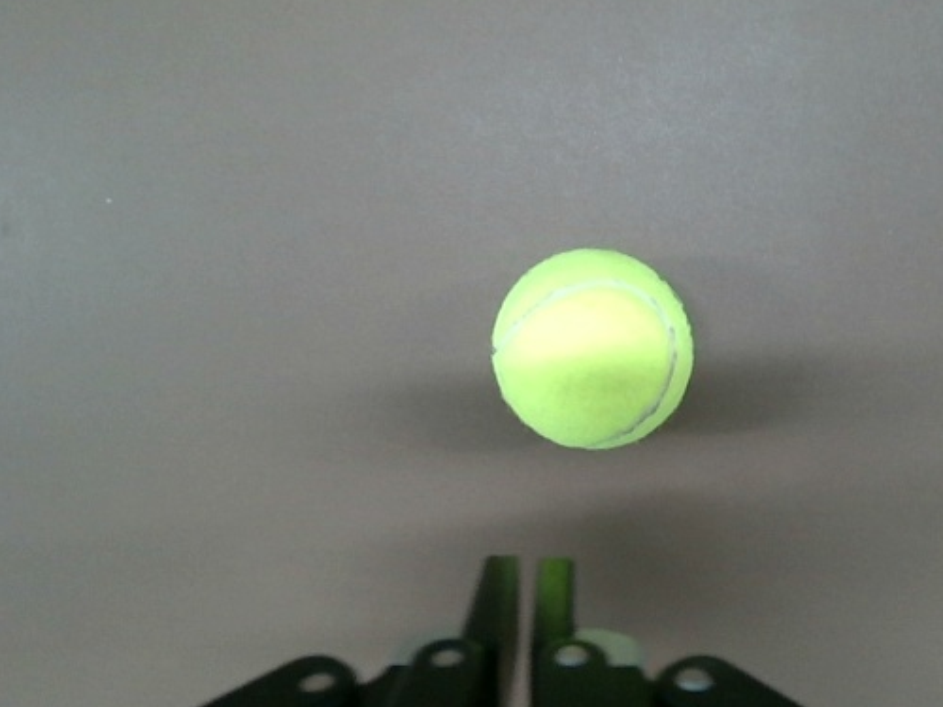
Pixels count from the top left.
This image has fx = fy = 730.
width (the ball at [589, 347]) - 64 mm
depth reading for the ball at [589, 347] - 222 mm
